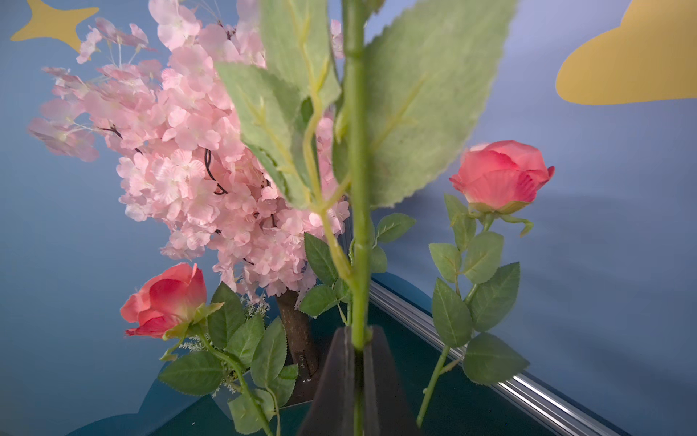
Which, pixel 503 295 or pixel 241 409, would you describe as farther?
pixel 241 409

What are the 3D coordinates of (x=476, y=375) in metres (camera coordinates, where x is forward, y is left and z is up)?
(0.188, -0.098, -0.122)

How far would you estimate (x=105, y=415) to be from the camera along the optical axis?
476 millimetres

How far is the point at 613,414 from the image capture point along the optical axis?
0.352 m

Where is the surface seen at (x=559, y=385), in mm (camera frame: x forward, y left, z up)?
(404, -349, -277)

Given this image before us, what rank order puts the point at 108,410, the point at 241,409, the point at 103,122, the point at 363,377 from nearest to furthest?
the point at 363,377, the point at 241,409, the point at 103,122, the point at 108,410

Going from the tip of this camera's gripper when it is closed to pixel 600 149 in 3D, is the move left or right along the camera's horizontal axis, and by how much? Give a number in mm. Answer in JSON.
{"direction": "right", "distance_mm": 295}

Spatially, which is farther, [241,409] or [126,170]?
[126,170]

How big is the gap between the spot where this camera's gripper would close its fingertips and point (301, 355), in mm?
498

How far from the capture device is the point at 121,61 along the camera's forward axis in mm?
300

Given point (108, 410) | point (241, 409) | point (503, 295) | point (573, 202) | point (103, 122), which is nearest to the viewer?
point (503, 295)

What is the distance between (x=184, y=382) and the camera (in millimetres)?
208

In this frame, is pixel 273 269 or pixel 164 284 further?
pixel 273 269

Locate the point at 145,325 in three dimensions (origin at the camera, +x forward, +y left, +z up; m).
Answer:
(0.206, 0.172, -0.094)

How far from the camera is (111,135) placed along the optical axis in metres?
0.285

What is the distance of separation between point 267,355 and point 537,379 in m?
0.463

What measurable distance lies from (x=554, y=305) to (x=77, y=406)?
2.769 feet

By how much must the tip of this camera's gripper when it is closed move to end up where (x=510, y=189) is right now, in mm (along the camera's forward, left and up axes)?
(103, -131, 64)

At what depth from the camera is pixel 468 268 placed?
0.714ft

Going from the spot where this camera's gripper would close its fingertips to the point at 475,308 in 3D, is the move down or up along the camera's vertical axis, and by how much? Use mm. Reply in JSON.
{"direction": "down", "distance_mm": 33}

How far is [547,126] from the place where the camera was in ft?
1.046

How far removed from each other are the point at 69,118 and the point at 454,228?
1.382 ft

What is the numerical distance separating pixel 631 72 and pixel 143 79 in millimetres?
537

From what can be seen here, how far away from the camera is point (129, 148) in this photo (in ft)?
0.911

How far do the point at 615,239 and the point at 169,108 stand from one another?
1.758 feet

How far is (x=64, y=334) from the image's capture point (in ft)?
1.379

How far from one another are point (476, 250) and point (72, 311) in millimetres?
637
